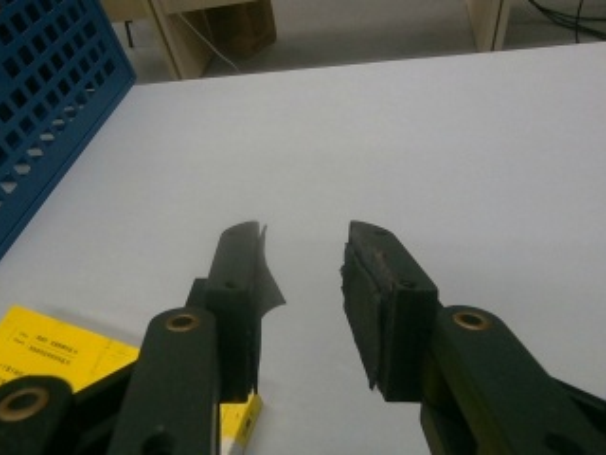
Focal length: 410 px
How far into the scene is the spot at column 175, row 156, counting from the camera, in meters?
~0.314 m

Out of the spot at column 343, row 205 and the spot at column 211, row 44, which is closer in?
The spot at column 343, row 205

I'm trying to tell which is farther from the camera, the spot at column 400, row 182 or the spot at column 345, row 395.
The spot at column 400, row 182

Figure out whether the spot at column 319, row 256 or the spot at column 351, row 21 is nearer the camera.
The spot at column 319, row 256

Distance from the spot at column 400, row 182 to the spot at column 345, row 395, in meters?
~0.134 m

